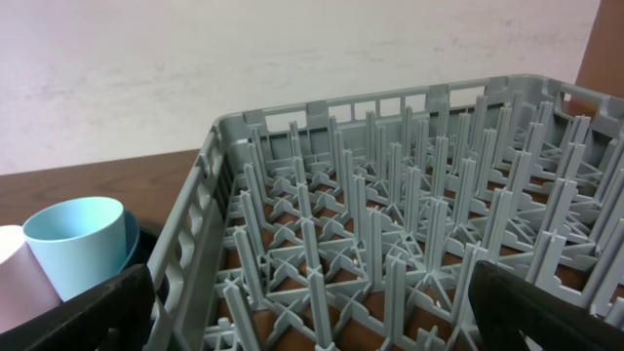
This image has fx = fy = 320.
Is the light blue cup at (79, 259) sitting left or right of the large grey plastic dishwasher rack at (341, 210) in the photo?
left
Tell me whether the light blue cup has to head closer to the camera or farther from the camera to reach the large grey plastic dishwasher rack at (341, 210).
farther
